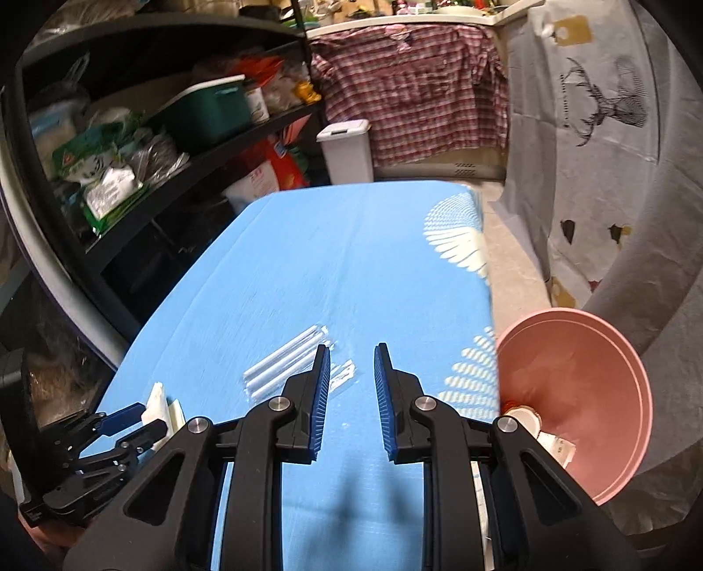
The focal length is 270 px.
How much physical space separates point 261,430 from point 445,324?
22.3cm

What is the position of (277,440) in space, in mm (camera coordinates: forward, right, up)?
(67, -21, -44)

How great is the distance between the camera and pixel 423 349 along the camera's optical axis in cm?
24.0

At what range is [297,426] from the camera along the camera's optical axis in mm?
72

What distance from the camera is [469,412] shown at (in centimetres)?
18.6

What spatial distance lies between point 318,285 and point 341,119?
3.449 ft

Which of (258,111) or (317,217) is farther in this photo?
(258,111)

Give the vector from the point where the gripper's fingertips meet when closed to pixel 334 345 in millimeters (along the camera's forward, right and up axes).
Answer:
(133, -18, -20)

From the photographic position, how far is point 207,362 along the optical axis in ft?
0.888

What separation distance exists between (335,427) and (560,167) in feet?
2.199

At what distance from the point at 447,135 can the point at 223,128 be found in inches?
35.97

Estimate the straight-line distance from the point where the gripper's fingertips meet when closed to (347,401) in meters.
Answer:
0.108

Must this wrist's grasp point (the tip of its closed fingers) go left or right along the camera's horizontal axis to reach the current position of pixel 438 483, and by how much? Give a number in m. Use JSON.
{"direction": "right", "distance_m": 0.019}

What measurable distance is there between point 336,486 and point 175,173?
21.39 inches

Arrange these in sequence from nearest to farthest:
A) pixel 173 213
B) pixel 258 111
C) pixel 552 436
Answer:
1. pixel 552 436
2. pixel 173 213
3. pixel 258 111

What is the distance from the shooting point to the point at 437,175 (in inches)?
47.98

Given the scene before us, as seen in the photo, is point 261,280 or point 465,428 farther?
point 261,280

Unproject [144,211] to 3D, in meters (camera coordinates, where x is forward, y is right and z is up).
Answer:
(0.331, -0.338, 0.126)

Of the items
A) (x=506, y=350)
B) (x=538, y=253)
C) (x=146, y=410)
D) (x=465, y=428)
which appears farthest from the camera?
(x=538, y=253)

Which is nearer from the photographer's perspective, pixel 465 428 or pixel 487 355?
pixel 465 428

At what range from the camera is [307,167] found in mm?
1183

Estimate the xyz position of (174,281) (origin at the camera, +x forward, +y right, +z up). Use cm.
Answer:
(53.3, -41.3, 1.5)

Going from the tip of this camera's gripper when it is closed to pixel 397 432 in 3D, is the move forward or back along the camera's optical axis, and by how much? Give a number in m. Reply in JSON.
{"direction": "back", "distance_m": 0.059}

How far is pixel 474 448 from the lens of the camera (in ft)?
0.208

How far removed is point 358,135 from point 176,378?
3.210ft

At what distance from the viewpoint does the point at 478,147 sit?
97.1 centimetres

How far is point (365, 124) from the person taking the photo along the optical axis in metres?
0.954
